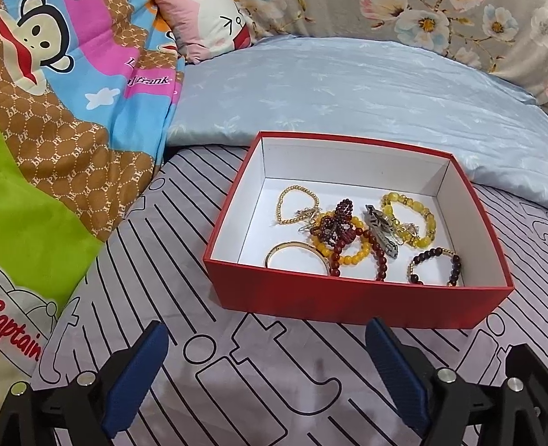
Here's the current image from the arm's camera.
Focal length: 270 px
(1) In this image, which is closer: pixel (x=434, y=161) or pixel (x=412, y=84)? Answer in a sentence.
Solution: The nearer to the camera, of pixel (x=434, y=161) and pixel (x=412, y=84), is pixel (x=434, y=161).
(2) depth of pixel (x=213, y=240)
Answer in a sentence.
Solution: The z-distance from the camera to pixel (x=213, y=240) is 0.184 m.
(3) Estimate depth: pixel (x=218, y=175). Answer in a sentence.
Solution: As far as I can tell, pixel (x=218, y=175) is 0.346 m from the camera.
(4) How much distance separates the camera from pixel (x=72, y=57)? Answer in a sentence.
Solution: The distance between the lens and pixel (x=72, y=57) is 0.314 m.
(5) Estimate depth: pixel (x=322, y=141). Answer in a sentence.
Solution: Looking through the camera, pixel (x=322, y=141) is about 0.290 m away.
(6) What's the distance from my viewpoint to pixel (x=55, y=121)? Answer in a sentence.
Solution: Looking through the camera, pixel (x=55, y=121) is about 0.268 m away.
